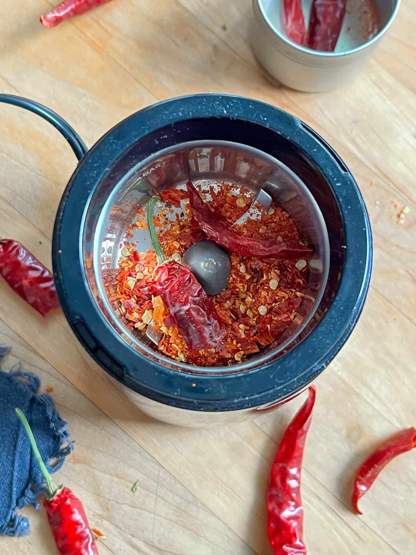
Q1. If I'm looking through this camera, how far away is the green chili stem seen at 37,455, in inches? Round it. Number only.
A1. 10

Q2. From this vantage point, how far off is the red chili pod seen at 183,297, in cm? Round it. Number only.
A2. 25

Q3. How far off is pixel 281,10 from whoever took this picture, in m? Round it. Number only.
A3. 0.28

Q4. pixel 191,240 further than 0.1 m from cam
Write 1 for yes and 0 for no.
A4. 1

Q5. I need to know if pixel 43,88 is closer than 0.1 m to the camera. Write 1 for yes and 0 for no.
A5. 0

